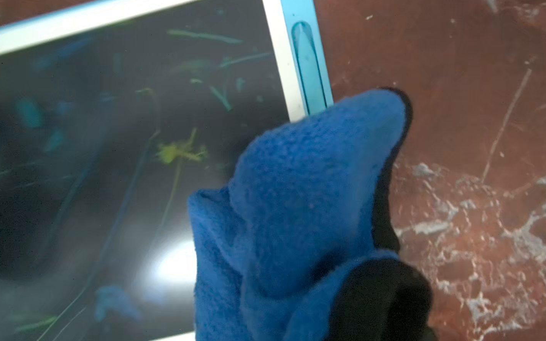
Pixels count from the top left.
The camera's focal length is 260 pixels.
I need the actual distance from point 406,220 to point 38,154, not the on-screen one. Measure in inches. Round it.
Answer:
8
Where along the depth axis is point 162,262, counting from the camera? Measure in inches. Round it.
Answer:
6
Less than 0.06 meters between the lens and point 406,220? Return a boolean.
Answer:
False
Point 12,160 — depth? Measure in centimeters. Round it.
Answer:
16
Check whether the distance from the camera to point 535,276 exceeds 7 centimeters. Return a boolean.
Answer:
True
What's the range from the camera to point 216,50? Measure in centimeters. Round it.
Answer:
14
